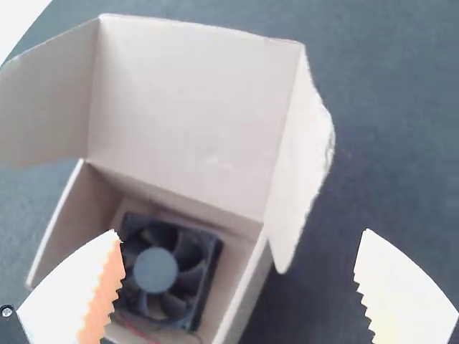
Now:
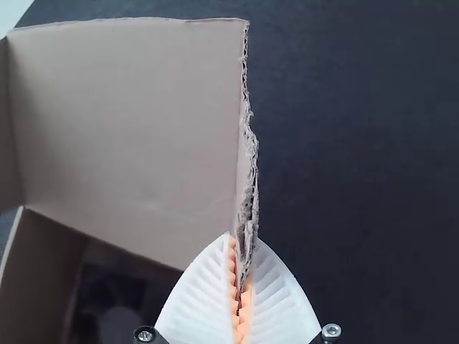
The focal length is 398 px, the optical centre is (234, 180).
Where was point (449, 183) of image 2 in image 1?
[419, 172]
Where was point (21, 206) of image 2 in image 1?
[82, 159]
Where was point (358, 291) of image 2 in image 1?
[345, 247]
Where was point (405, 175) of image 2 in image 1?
[385, 162]
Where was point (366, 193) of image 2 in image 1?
[354, 174]
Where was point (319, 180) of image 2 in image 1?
hidden
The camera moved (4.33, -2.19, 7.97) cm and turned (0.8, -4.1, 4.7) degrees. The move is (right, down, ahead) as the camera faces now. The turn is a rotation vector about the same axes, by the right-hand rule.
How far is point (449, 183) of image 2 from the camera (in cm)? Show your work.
In image 1: (419, 172)
Lens distortion: too large to triangulate
Estimated depth ~ 26.8 cm
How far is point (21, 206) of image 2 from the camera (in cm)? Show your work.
In image 1: (82, 159)
Lens distortion: too large to triangulate
Estimated depth ~ 23.8 cm
